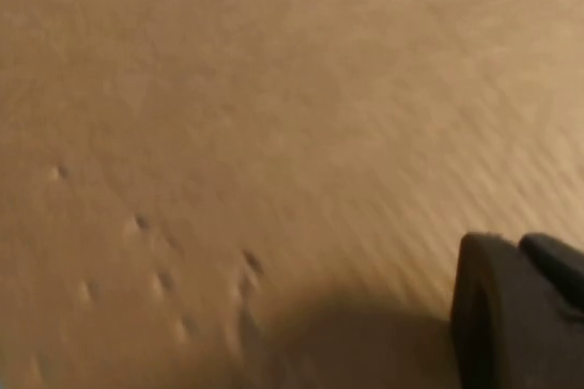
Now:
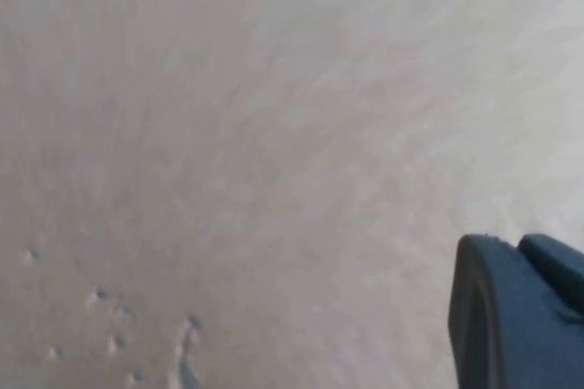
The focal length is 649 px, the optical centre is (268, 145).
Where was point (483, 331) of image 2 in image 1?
on the gripper
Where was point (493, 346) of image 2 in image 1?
on the gripper
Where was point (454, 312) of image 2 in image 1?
on the gripper
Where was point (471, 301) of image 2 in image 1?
on the gripper
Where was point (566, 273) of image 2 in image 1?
on the gripper
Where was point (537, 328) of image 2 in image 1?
on the gripper
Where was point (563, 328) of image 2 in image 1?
on the gripper
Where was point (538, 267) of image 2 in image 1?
on the gripper
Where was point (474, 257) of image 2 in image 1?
on the gripper
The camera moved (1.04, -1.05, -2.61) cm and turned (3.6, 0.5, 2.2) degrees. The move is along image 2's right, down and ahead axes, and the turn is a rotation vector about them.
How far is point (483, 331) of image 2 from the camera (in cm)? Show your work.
Match in image 1: it moves with the camera, so can't triangulate
Estimated depth: about 9.6 cm
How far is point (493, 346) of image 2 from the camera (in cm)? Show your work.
Match in image 1: it moves with the camera, so can't triangulate
Estimated depth: about 8.6 cm
